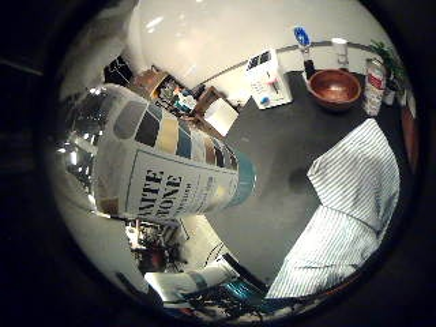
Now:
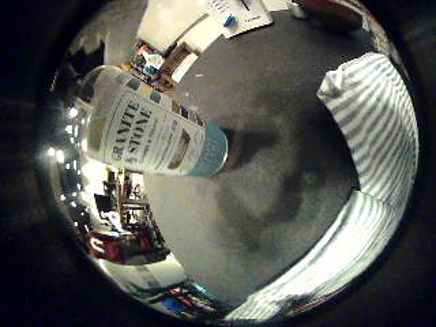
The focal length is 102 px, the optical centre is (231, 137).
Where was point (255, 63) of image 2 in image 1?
[283, 145]
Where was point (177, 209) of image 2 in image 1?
[241, 221]
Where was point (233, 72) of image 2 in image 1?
[271, 149]
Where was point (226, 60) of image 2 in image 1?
[264, 135]
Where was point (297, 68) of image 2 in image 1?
[303, 153]
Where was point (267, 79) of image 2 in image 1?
[289, 159]
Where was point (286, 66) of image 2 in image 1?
[298, 151]
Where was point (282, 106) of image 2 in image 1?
[294, 174]
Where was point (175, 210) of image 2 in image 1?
[239, 222]
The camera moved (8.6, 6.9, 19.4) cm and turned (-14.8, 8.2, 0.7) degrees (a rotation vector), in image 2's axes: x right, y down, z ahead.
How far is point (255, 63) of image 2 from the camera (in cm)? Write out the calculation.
Same point in image 1: (283, 145)
Lens distortion: too large to triangulate
Depth ≈ 15.5 cm
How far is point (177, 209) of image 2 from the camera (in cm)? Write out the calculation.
Same point in image 1: (241, 221)
Lens distortion: too large to triangulate
Depth ≈ 14.1 cm
